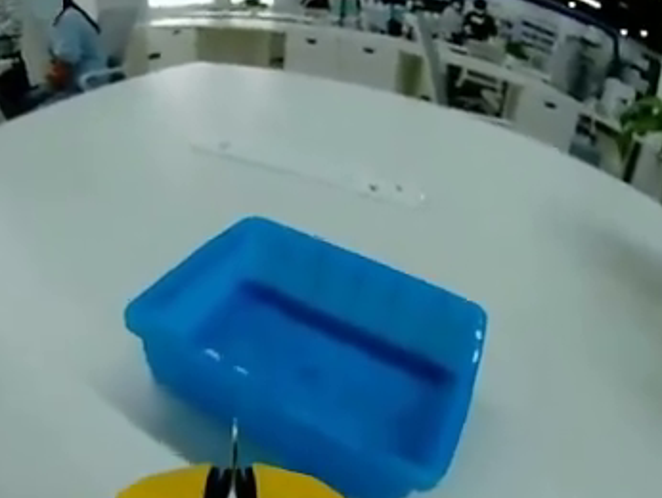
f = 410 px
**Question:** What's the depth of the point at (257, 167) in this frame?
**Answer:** about 46.1 centimetres

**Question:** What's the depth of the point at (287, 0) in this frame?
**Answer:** about 537.6 centimetres

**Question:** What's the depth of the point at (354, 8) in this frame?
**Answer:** about 444.9 centimetres

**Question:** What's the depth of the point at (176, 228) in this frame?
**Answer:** about 33.9 centimetres

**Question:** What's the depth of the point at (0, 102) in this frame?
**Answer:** about 147.6 centimetres

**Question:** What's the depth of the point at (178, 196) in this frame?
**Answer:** about 38.5 centimetres

